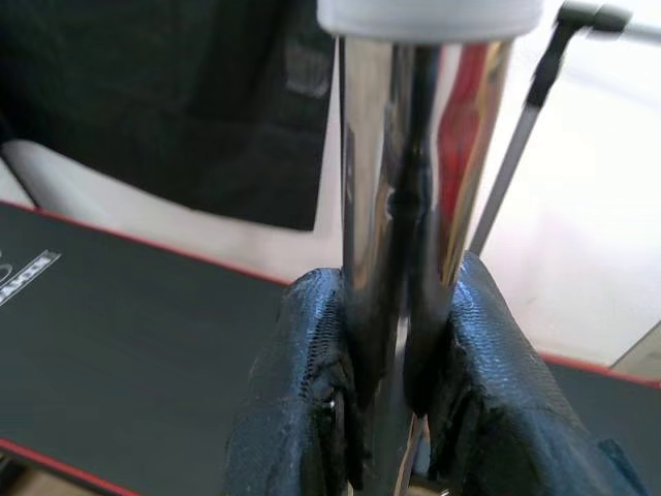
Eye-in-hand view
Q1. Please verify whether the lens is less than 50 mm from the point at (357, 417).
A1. no

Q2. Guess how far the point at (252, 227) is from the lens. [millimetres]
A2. 859 mm

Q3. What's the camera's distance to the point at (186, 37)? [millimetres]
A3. 604 mm

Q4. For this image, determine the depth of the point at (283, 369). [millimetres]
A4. 63 mm

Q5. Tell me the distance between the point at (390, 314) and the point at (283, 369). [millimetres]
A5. 18 mm

